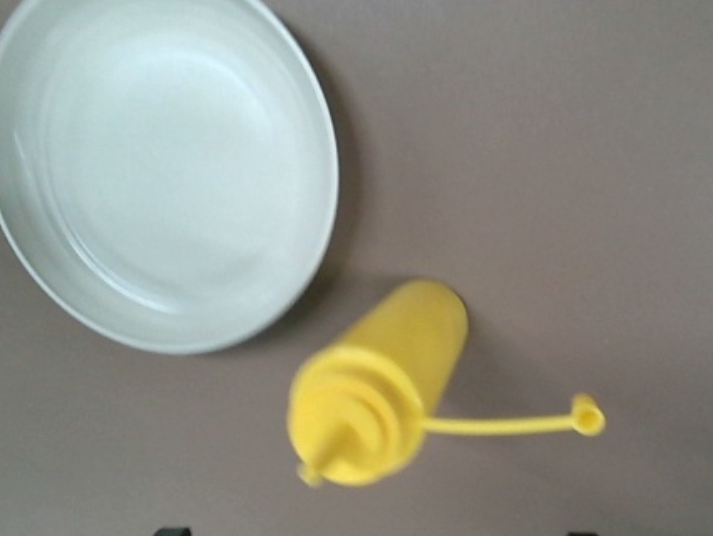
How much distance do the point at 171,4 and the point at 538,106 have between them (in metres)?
0.191

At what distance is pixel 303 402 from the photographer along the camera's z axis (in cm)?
21.9

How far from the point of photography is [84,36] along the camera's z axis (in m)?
0.360

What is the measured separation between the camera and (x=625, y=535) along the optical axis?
345 millimetres

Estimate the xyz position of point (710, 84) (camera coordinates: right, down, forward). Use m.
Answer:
(0.168, -0.087, 0.296)

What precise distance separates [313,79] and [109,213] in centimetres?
14.7

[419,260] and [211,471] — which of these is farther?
[211,471]

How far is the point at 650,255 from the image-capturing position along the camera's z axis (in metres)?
0.316

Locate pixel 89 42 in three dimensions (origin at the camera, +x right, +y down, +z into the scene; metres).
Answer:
(-0.138, -0.117, 0.361)

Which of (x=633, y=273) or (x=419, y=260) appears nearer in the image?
(x=633, y=273)

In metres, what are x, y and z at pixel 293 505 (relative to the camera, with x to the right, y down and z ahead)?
(-0.039, 0.147, 0.400)

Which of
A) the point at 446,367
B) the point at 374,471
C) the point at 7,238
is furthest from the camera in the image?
the point at 7,238

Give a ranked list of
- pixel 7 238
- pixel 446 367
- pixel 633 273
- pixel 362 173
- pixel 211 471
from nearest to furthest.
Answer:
pixel 446 367
pixel 633 273
pixel 362 173
pixel 7 238
pixel 211 471

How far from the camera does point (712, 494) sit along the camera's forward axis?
32.8 centimetres

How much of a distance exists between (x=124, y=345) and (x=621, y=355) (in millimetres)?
292

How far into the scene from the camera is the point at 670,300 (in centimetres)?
31.7

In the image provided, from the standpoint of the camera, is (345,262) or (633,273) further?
(345,262)

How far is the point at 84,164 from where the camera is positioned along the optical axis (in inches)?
15.10

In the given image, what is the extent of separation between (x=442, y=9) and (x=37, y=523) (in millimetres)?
419

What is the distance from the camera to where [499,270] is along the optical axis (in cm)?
33.8

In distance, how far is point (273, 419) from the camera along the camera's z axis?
39.2 centimetres

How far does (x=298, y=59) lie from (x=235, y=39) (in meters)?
0.040

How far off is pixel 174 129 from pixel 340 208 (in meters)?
0.099
